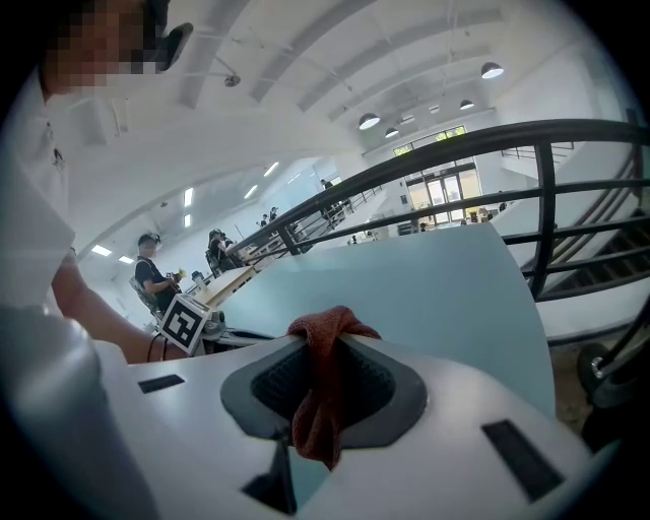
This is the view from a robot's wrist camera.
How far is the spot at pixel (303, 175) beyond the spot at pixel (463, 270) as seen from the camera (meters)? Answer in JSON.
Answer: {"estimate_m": 5.14}
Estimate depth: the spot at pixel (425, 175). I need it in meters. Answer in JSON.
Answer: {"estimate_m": 5.73}
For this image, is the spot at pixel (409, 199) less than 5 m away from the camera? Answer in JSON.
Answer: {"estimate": false}
